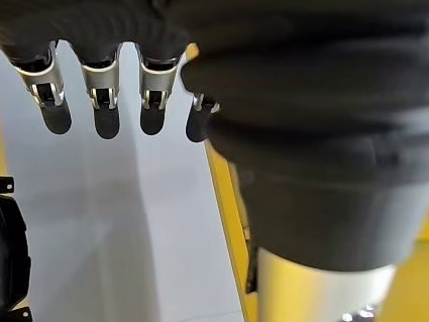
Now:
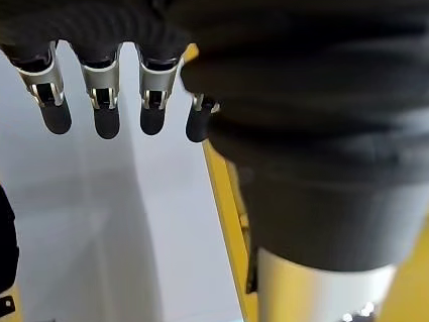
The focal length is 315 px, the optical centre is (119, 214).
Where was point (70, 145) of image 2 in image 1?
[75, 154]
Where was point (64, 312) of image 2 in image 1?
[68, 319]
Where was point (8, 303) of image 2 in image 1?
[26, 314]
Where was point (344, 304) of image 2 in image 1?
on the gripper
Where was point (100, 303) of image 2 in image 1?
[103, 309]
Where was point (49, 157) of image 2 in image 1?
[56, 166]
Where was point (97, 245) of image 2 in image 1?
[101, 252]
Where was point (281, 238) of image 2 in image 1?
on the gripper
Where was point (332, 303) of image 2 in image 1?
on the gripper
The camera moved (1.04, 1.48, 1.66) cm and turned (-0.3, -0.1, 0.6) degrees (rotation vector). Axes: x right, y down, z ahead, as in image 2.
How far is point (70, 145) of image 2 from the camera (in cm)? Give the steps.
In image 1: (75, 154)
Lens distortion: small
With the camera's turn undone = (75, 154) rotated by (0.3, 0.1, -0.6) degrees = (75, 153)
Shift in y = 153 - 145 = 8 px, too small to triangulate
Depth by eye: about 71.7 cm
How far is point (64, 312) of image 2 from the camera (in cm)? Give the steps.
In image 1: (68, 319)
Lens distortion: small
With the camera's turn undone = (68, 319) rotated by (0.3, 0.1, -0.6) degrees = (70, 318)
Shift in x = 70 - 64 = 6 px, too small to triangulate
Depth by eye: about 68.4 cm
